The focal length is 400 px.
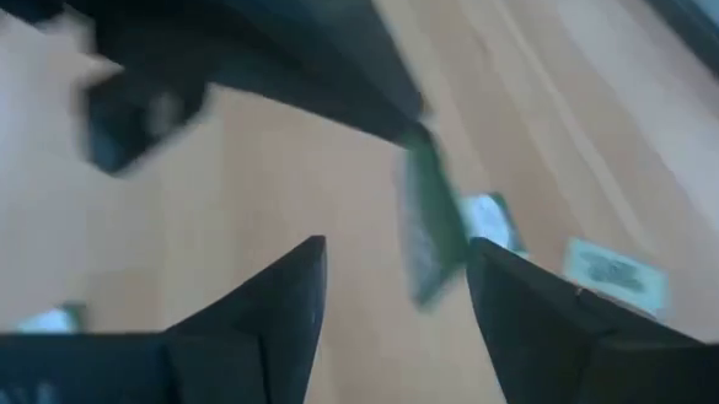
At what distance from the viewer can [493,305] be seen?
0.291 ft

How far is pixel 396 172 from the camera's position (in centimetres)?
30.1

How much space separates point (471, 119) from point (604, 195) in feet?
0.377

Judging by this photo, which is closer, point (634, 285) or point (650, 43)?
point (634, 285)

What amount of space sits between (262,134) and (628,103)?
311 millimetres

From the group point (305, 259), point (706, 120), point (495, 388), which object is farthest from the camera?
point (706, 120)

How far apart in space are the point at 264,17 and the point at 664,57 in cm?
42.0

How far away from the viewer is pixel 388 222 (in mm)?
281

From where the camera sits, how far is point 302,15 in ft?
0.306

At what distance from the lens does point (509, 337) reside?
8.2cm

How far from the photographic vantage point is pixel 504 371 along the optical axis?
8.5 centimetres

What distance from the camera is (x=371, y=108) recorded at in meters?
0.107

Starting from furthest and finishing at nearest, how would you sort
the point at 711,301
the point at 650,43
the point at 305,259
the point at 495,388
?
1. the point at 650,43
2. the point at 711,301
3. the point at 495,388
4. the point at 305,259

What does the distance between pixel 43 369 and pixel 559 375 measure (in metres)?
0.069

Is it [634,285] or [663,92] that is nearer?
[634,285]

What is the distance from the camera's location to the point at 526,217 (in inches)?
11.23

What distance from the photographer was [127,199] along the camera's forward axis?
28.5 centimetres

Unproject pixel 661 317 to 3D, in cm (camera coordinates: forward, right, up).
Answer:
(25.3, 19.4, -7.4)

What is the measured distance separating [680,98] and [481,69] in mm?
174

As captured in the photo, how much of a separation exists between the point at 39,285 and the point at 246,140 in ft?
0.538

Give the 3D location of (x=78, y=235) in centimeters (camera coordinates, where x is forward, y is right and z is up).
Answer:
(27.0, -19.2, -2.3)

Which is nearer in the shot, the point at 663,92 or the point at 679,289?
the point at 679,289

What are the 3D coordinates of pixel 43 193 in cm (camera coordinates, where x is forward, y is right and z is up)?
(28.5, -22.8, 0.6)
